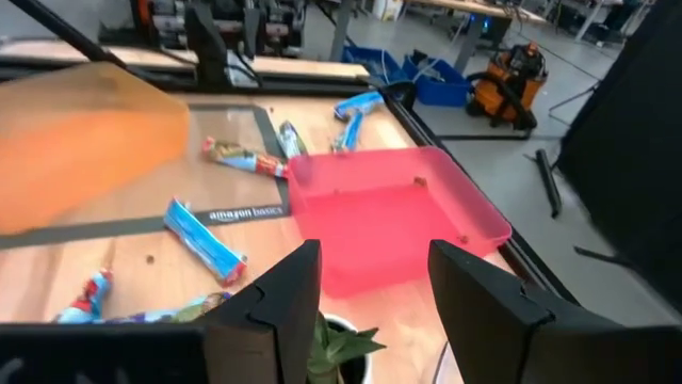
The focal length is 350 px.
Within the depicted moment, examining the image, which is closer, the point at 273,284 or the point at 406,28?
the point at 273,284

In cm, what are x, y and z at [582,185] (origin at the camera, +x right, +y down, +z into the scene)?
(160.2, -5.9, 227.9)

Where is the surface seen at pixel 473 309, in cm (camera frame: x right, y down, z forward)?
(3.0, 2.6, 7.8)

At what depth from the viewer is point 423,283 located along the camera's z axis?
0.431m

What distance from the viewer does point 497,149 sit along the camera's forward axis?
2.550 m

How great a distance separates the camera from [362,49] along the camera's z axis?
2.845 m

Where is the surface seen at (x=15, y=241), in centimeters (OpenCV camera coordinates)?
(-34.0, 5.0, 35.5)

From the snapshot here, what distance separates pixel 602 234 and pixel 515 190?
1.802ft

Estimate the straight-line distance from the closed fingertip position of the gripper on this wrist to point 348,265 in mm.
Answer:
325

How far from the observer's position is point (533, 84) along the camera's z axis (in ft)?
8.604

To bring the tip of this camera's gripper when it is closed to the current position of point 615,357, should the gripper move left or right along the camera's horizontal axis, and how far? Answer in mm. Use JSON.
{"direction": "right", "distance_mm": 24}

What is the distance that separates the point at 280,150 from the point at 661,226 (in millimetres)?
2145

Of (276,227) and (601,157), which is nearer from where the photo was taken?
(276,227)

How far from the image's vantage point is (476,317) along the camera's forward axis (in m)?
0.076

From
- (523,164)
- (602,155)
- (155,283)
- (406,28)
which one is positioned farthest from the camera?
(406,28)

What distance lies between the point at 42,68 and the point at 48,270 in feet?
1.356

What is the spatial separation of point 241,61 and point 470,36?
284.9cm

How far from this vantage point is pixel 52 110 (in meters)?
0.478

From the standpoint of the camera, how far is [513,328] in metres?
0.063

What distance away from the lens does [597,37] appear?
535.5 centimetres

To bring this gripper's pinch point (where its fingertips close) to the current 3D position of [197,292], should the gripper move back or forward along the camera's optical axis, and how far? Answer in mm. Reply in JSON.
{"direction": "forward", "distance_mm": 249}

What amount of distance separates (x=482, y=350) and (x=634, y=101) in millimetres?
2592

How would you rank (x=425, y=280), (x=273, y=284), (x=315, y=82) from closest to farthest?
(x=273, y=284) < (x=425, y=280) < (x=315, y=82)

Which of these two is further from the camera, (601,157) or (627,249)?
(601,157)

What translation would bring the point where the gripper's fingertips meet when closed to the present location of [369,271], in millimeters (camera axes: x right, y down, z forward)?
(18, 63, 256)

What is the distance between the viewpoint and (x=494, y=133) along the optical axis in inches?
108.46

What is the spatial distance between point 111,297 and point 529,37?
6103mm
